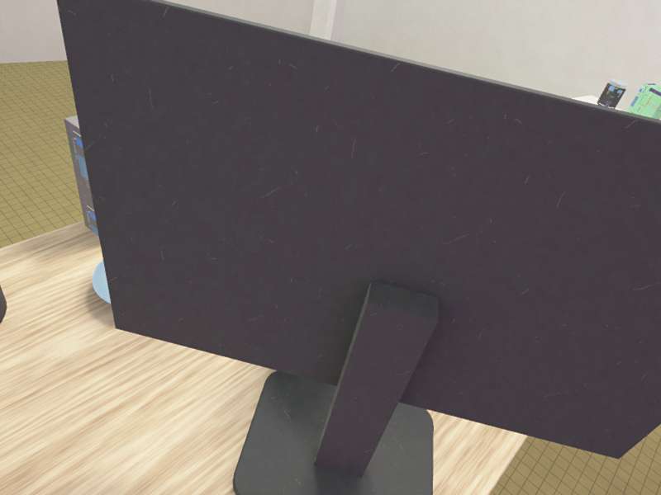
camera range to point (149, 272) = 42 cm
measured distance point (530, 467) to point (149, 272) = 163 cm
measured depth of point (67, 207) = 221 cm
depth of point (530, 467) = 162 cm
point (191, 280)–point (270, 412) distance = 23 cm
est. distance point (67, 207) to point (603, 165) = 237 cm
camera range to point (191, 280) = 42 cm
